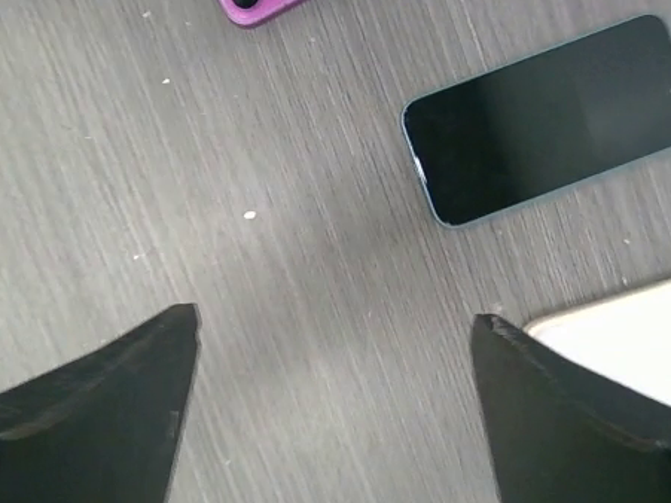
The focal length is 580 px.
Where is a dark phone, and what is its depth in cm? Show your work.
Pixel: (576, 110)
Edges: (527, 58), (573, 182)
Size in pixels = √((573 − 527)² + (182 − 58)²) = 132 px
Real size ≈ 6.8 cm
Distance = focal length × real size / size in pixels = 580 × 6.8 / 132 = 29.9 cm
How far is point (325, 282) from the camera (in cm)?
30.9
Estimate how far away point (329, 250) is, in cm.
30.7
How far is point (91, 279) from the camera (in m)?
0.304
